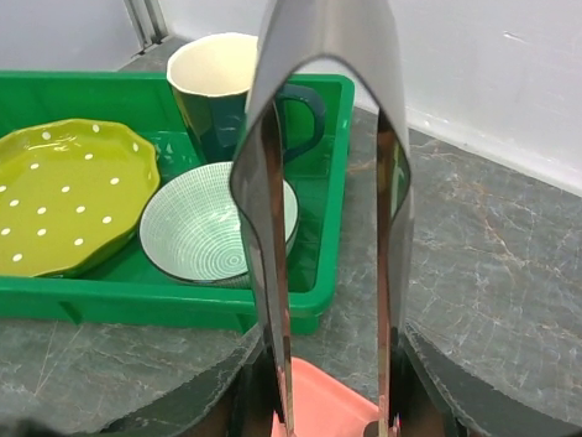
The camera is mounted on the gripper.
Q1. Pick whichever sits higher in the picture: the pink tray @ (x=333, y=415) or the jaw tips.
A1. The jaw tips.

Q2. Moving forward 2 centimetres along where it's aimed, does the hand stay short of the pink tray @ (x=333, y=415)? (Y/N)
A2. Y.

